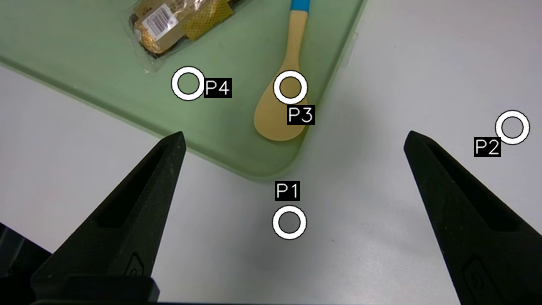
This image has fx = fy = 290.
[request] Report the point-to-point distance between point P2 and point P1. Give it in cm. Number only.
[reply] 17.8
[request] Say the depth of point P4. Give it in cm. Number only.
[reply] 25.0
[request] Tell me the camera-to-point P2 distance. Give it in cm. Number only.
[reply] 20.7
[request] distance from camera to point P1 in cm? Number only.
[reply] 22.8
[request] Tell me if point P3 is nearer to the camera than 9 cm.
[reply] No
